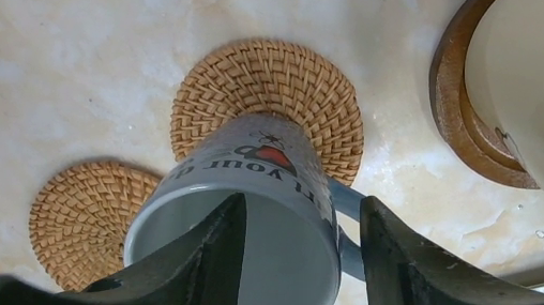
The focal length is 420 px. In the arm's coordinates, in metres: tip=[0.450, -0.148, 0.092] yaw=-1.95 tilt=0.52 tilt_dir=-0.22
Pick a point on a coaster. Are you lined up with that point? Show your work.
Coaster: pixel (282, 78)
Where the gripper would land: (316, 146)
Offset right in the image ≈ -0.016 m
Offset up in the image ≈ 0.033 m
Image right, in the arm's axes = (cos(yaw), sin(yaw)) = (cos(-1.95), sin(-1.95)) = (-0.370, -0.929)
Image up, in the arm's axes = (-sin(yaw), cos(yaw)) = (0.929, -0.370)
Move = offset right × image right + offset up × image up = -0.016 × (-0.370, -0.929) + 0.033 × (0.929, -0.370) = (0.037, 0.003) m
Target = tip + move = (0.450, -0.148) + (0.037, 0.003) = (0.487, -0.145) m
Length of the move = √(0.037² + 0.003²) = 0.037 m
Lined up (within 0.02 m)? 0.037 ≥ 0.02, so no
